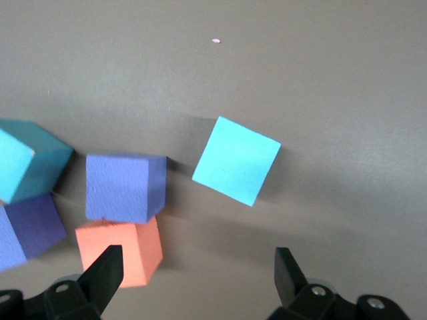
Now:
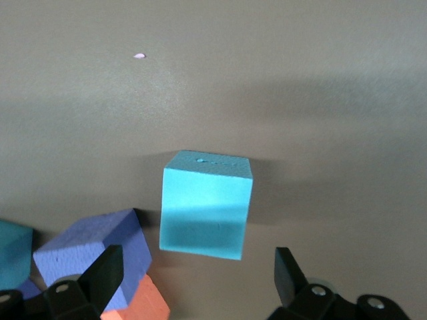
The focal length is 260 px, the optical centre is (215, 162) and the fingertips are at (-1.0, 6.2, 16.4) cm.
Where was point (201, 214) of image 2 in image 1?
[233, 160]
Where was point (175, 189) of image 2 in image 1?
[221, 135]
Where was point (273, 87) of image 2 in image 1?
[307, 93]
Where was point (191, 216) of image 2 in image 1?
[226, 160]
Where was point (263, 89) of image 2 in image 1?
[299, 92]
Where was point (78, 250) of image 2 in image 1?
[126, 162]
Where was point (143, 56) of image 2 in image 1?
[219, 42]
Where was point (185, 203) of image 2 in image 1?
[224, 148]
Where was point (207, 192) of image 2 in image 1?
[245, 145]
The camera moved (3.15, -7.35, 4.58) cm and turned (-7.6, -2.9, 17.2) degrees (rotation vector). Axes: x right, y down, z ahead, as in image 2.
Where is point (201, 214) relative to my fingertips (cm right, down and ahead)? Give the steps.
Same point in image 1: (233, 160)
Lens distortion: small
Without the rotation = (233, 160) rotated by (7.6, 2.9, -17.2) degrees = (240, 118)
Parallax in y = 118 - 214 = -96 px
Pixels from centre = 118 - 162 = -44 px
Depth = (focal length * move down - pixels from centre * move ahead) / parallax = (260 * (-7.35) - (-44) * 4.58) / (-96) = (-1911 - (-201.52)) / (-96) = -1709.48 / (-96) = 17.8 cm
Right of the camera = (x - centre x) * depth / focal length = (201 - 215) * 17.8 / 260 = -1.0 cm
Down from the camera = (y - centre y) * depth / focal length = (214 - 162) * 17.8 / 260 = 3.6 cm
Offset = (right, down, depth) - fingertips = (-1.0, 3.6, 17.8) - (-1.0, 6.2, 16.4) = (0.0, -2.6, 1.4) cm
Between the fingers? no
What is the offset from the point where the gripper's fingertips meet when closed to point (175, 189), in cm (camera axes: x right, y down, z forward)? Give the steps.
Same point in image 1: (221, 135)
Lens distortion: small
Without the rotation = (221, 135) rotated by (7.6, 2.9, -17.2) degrees = (221, 97)
Parallax in y = 97 - 189 = -92 px
Pixels from centre = 97 - 162 = -65 px
Depth = (focal length * move down - pixels from centre * move ahead) / parallax = (260 * (-7.35) - (-65) * 4.58) / (-92) = (-1911 - (-297.7)) / (-92) = -1613.3 / (-92) = 17.5 cm
Right of the camera = (x - centre x) * depth / focal length = (175 - 215) * 17.5 / 260 = -2.7 cm
Down from the camera = (y - centre y) * depth / focal length = (189 - 162) * 17.5 / 260 = 1.8 cm
Offset = (right, down, depth) - fingertips = (-2.7, 1.8, 17.5) - (-1.0, 6.2, 16.4) = (-1.7, -4.4, 1.1) cm
Between the fingers? no
